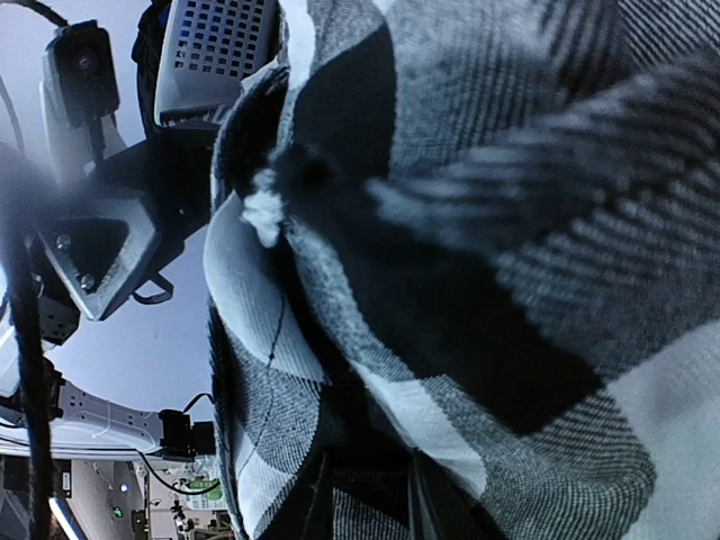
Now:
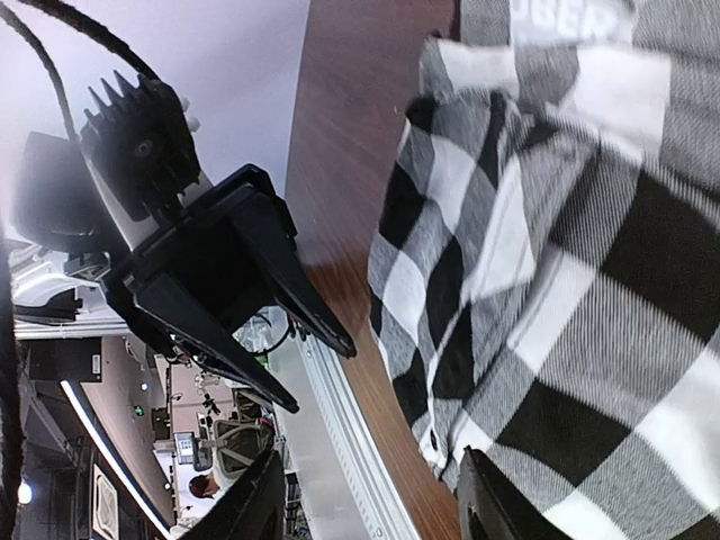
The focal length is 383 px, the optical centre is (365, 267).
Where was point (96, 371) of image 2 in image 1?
[66, 488]
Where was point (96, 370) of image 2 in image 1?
[66, 487]
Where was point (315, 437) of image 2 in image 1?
out of view
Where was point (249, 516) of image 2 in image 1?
on the gripper
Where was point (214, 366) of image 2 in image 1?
moved
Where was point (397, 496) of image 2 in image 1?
out of view
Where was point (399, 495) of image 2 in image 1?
out of view
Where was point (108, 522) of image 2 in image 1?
out of view
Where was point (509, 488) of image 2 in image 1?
on the gripper
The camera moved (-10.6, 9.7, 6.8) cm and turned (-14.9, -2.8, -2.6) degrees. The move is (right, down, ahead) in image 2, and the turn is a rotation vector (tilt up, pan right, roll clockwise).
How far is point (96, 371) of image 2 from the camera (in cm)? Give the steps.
Match in image 1: (66, 488)
Lens distortion: too large to triangulate
Depth by eye ≈ 82.7 cm
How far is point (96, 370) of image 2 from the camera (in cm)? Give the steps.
Match in image 1: (66, 487)
Lens distortion: too large to triangulate
Depth by eye ≈ 82.7 cm
